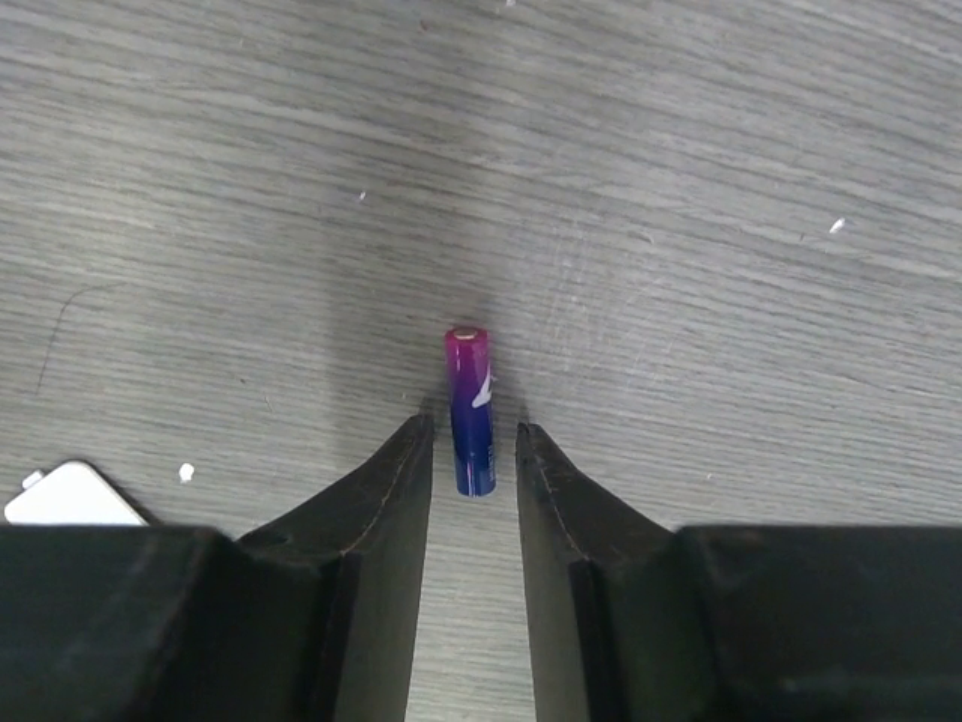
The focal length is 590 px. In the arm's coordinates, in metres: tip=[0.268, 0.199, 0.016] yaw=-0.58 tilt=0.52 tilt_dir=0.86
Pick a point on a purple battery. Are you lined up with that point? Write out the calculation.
Purple battery: at (466, 345)
Going straight down, the gripper lands at: (472, 431)
Gap right in the image ≈ -0.001 m
Gap up in the image ≈ 0.026 m
Image right, in the arm's axes = (cos(yaw), sin(yaw)) = (cos(-0.58), sin(-0.58)) = (0.836, -0.548)
Image up, in the arm's axes = (-sin(yaw), cos(yaw)) = (0.548, 0.836)
Move = gap right · image right + gap up · image up = -0.001 · (0.836, -0.548) + 0.026 · (0.548, 0.836) = (0.013, 0.022) m
New position = tip + move = (0.268, 0.199) + (0.013, 0.022) = (0.281, 0.221) m
Length of the move = √(0.013² + 0.022²) = 0.026 m
Lined up (within 0.02 m)? 0.026 ≥ 0.02, so no
